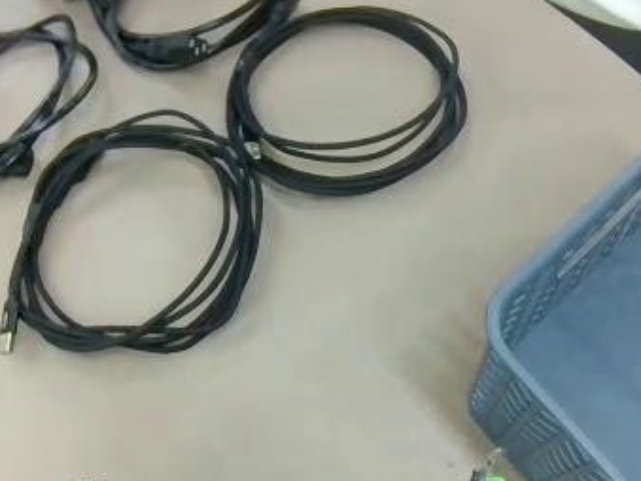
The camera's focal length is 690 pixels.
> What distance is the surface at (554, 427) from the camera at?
Around 273 millimeters.
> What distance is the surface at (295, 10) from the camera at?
Around 527 millimeters.
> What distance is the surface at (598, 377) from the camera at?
Around 383 millimeters.
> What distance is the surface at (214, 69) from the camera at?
Around 503 millimeters.
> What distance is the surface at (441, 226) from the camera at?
Around 436 millimeters.
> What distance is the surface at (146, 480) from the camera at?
Around 371 millimeters.
